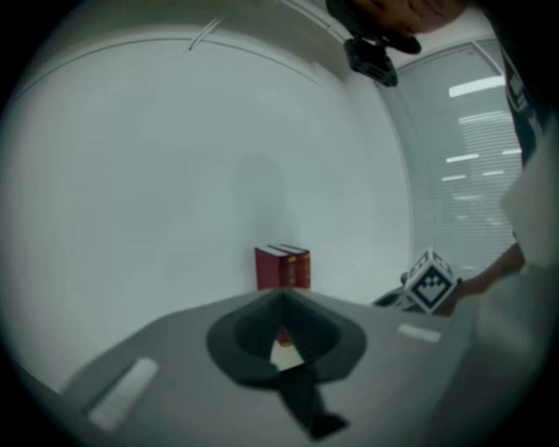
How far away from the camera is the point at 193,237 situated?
344mm

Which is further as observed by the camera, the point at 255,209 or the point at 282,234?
the point at 282,234

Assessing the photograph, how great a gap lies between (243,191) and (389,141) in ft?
3.66

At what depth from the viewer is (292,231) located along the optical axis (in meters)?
0.52

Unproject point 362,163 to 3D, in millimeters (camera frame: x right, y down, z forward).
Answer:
(610, -449, 845)

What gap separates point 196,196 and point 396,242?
1169 millimetres

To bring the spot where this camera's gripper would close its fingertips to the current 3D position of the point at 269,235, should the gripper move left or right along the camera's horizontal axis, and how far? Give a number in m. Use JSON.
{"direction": "left", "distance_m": 0.048}

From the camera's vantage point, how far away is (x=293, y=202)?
20.62 inches

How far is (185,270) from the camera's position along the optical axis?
12.89 inches

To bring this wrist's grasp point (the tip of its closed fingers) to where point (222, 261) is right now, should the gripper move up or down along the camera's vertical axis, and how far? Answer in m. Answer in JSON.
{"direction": "down", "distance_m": 0.066}

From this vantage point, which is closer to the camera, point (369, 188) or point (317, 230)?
point (317, 230)

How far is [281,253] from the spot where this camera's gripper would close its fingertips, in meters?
0.23

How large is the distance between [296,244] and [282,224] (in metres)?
0.10

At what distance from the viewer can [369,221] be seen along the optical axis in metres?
0.86

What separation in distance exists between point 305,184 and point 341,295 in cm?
53.8

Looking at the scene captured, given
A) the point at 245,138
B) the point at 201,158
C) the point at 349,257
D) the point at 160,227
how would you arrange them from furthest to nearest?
the point at 349,257 > the point at 245,138 > the point at 201,158 > the point at 160,227

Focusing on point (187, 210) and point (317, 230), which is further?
point (317, 230)

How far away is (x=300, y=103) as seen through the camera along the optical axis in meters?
0.57

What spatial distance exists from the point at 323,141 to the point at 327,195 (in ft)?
1.01

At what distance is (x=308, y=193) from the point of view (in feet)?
1.86

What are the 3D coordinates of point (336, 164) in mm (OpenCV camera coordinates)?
(320, -337, 681)

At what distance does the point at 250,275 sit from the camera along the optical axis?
428 mm

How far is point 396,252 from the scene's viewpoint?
2.464 ft

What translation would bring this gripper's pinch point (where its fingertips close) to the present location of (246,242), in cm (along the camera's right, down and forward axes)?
(-12.0, 0.9, 31.7)

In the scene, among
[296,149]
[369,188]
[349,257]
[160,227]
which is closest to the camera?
[160,227]

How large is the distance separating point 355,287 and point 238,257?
599 millimetres

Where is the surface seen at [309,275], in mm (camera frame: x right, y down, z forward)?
(79, 142, 340)
